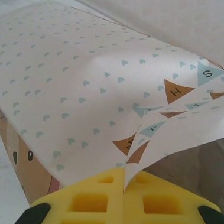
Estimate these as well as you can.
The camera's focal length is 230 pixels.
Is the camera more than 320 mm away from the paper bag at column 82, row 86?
no

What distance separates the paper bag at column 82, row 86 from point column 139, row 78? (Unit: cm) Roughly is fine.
Best guess: 4 cm.

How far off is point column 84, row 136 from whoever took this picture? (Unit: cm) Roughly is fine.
14 cm or so.

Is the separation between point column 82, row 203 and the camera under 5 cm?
no

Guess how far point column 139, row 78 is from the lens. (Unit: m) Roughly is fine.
The camera is 0.15 m from point column 139, row 78.

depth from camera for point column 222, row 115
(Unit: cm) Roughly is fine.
That's 9 cm.

